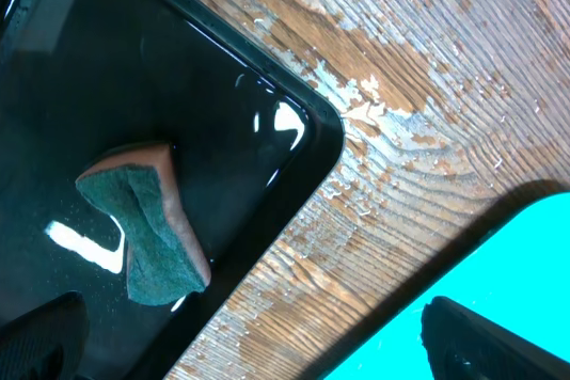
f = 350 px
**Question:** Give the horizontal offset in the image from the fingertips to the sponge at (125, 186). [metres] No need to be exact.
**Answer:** Left 0.07 metres.

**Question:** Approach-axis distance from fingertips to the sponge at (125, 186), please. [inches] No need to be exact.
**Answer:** Approx. 4 inches.

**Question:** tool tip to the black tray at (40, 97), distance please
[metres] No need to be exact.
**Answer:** Approx. 0.17 metres.

